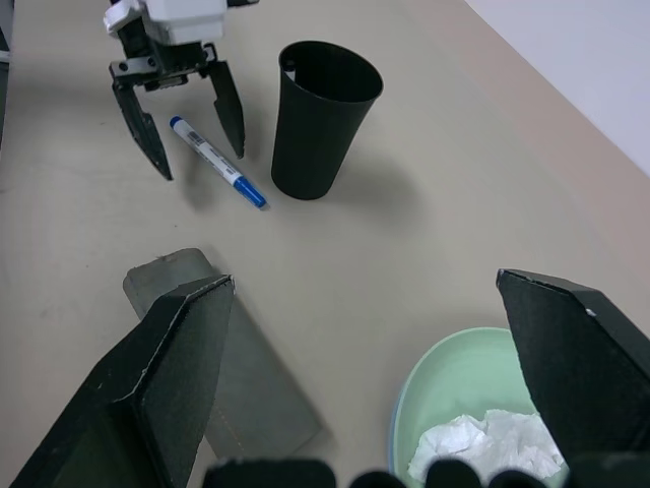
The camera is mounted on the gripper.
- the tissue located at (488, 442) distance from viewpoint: 255 mm
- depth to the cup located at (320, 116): 292 mm
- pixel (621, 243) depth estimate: 458 mm
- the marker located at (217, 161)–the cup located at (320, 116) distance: 107 mm
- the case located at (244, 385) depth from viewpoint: 237 mm
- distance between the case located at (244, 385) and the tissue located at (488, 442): 160 mm
